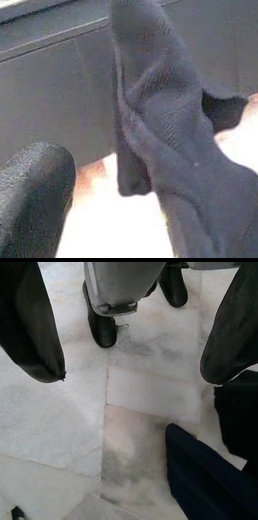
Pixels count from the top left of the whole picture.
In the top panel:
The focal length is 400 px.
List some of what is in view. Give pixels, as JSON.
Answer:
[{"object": "black garment", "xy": [183, 167]}]

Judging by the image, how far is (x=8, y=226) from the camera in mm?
67

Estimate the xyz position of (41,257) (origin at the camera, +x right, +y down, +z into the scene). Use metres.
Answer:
(-0.017, 0.025, 0.079)

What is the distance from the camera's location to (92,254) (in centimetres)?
97.7

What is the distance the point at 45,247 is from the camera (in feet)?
0.267

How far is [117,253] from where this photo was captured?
3.163 feet

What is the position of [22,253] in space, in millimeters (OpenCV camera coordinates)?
(-18, 21, 70)

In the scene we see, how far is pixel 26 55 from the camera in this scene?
800mm

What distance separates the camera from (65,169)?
0.321ft

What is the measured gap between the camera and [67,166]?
0.328ft

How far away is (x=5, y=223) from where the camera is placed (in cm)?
6.7
